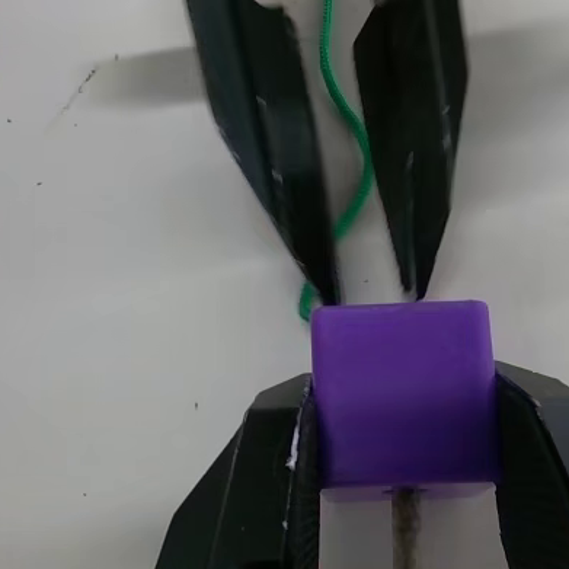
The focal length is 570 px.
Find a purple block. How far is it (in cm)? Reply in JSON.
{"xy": [403, 412], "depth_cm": 8.4}
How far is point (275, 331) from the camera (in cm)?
11.4
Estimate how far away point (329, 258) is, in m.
0.11
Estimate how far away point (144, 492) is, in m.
0.11
